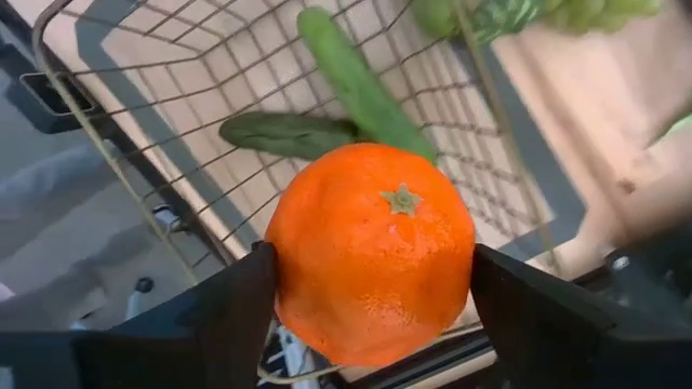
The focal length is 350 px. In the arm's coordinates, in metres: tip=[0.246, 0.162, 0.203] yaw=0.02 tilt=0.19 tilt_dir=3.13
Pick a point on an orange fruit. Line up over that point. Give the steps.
Orange fruit: pixel (373, 243)
Where the gripper would land: (378, 257)
Gap right in the image ~ 0.000 m
Gap up in the image ~ 0.013 m
Image right, in the arm's axes = (cos(yaw), sin(yaw)) = (cos(0.02), sin(0.02)) = (1.000, 0.020)
Image up, in the arm's axes = (-sin(yaw), cos(yaw)) = (-0.020, 1.000)
Move = gap right * image right + gap up * image up = 0.000 * (1.000, 0.020) + 0.013 * (-0.020, 1.000) = (0.000, 0.013) m
New position = tip + move = (0.246, 0.162) + (0.000, 0.013) = (0.246, 0.175) m
Distance to move = sqrt(0.000**2 + 0.013**2) = 0.013 m
Lined up before the move (within 0.02 m)? 0.013 < 0.02, so yes
